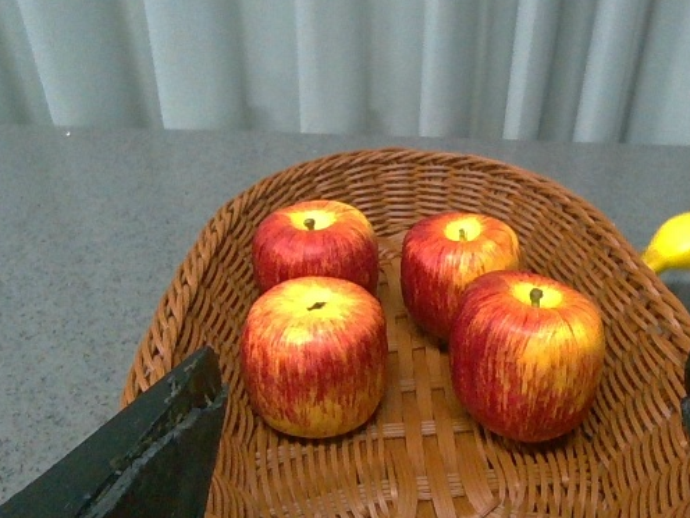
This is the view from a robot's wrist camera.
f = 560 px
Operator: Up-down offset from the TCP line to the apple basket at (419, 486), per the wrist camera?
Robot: 141 mm down
